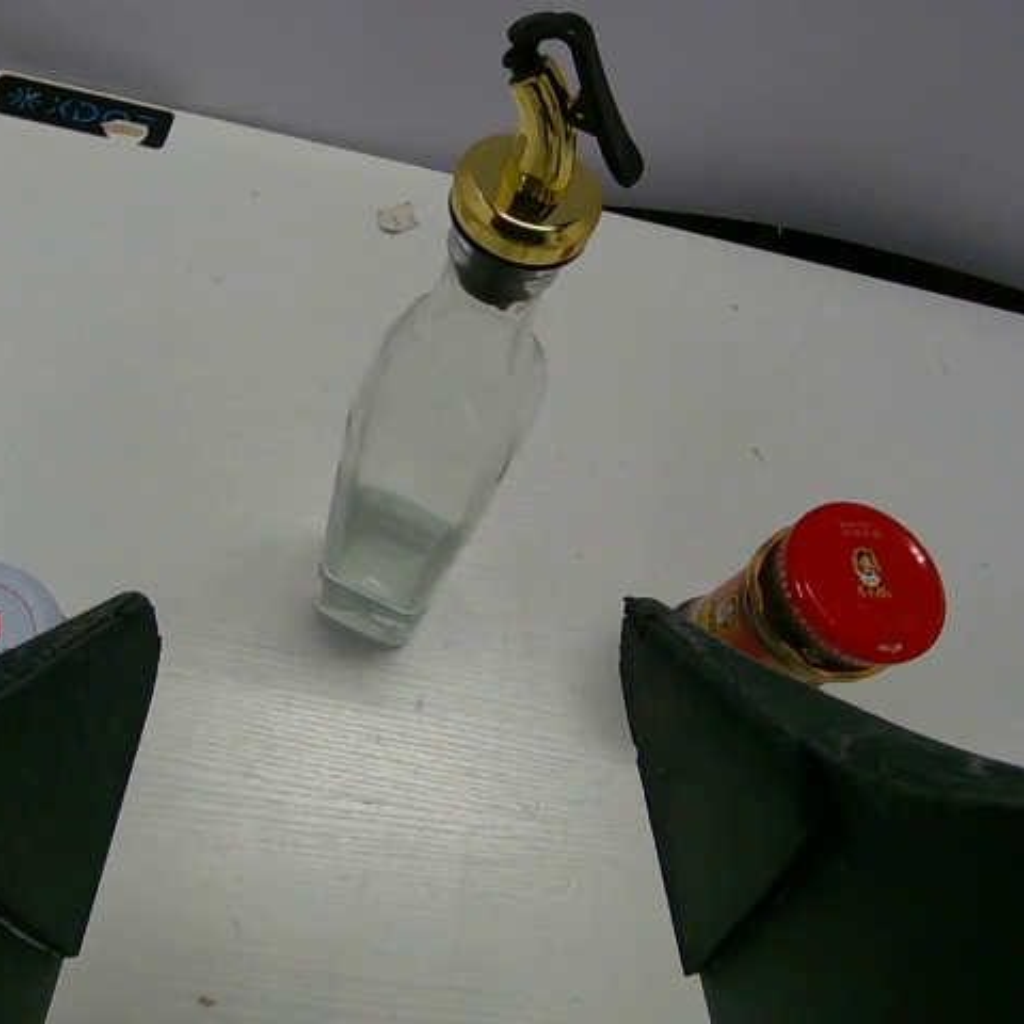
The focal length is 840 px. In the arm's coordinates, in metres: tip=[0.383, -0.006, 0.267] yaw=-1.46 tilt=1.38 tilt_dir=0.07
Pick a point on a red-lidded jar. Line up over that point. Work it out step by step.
Red-lidded jar: at (837, 602)
Going straight down, the gripper lands at: (291, 824)
Offset right in the image ~ 0.186 m
Offset up in the image ~ 0.063 m
Image right, in the arm's axes = (cos(yaw), sin(yaw)) = (cos(-1.46), sin(-1.46)) = (0.111, -0.994)
Image up, in the arm's axes = (-sin(yaw), cos(yaw)) = (0.994, 0.111)
Move = offset right * image right + offset up * image up = 0.186 * (0.111, -0.994) + 0.063 * (0.994, 0.111) = (0.083, -0.178) m
New position = tip + move = (0.383, -0.006) + (0.083, -0.178) = (0.466, -0.184) m
Distance to move = sqrt(0.083**2 + (-0.178)**2) = 0.196 m
Lined up before the move (within 0.02 m)? 0.196 >= 0.02, so no
